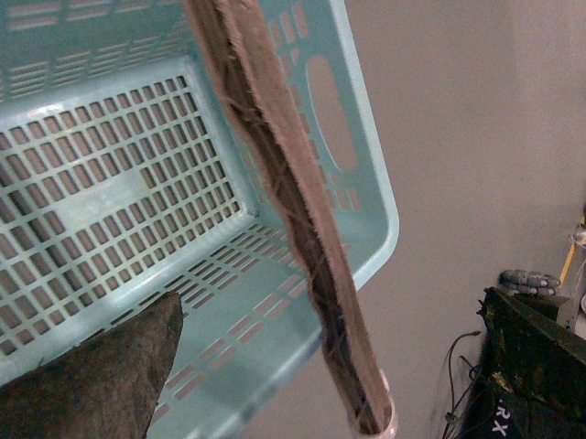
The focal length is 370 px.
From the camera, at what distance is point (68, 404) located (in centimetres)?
6.1

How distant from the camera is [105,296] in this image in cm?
36.8

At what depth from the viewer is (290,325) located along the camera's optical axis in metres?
0.298

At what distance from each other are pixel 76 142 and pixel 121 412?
13.27 inches

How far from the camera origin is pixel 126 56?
0.316 m

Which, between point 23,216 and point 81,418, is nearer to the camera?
point 81,418

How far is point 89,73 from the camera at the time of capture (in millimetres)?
317

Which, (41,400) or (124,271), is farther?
(124,271)

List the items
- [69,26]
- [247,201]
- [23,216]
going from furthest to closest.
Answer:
[247,201] → [23,216] → [69,26]

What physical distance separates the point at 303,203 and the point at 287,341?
0.667 ft

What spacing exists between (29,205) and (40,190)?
0.016 meters

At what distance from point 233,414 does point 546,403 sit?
0.679 feet

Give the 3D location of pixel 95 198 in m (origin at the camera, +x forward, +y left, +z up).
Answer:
(0.355, 0.192, 0.026)

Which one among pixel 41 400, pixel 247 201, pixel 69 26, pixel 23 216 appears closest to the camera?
pixel 41 400

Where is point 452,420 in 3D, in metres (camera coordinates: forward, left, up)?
(0.914, -0.405, -0.494)

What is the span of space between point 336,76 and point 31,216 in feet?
0.966

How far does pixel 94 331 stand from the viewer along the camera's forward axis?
0.356 metres

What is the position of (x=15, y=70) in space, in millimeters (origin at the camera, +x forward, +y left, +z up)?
(249, 191, 106)

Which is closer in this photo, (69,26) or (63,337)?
(69,26)

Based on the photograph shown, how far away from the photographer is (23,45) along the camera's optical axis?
0.222 metres

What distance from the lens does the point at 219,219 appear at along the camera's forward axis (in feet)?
1.477

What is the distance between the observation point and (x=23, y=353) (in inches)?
12.70

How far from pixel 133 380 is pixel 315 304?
0.065 metres
